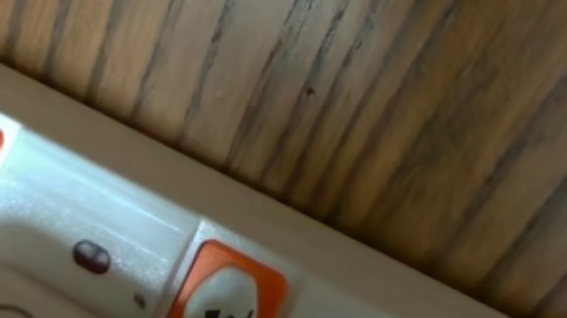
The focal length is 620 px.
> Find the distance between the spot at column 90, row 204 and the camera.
I'd estimate 106 mm.
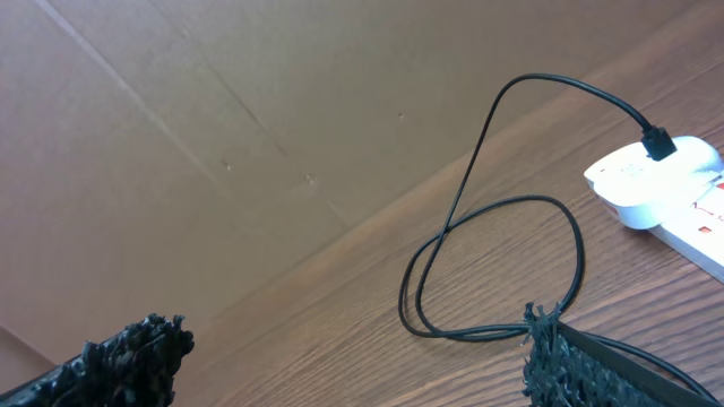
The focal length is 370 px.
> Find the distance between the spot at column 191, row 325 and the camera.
I'd estimate 809 mm.
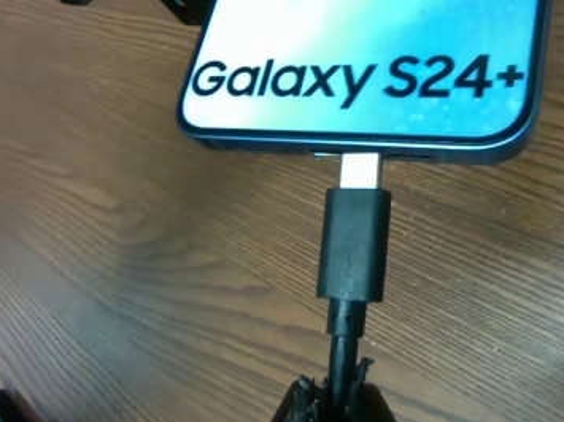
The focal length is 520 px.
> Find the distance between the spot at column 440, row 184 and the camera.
I'd estimate 282 mm.
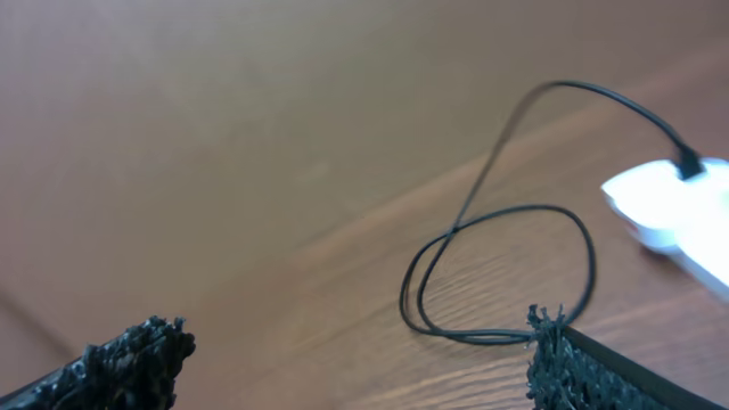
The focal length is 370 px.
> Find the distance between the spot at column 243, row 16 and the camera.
I'd estimate 551 mm.
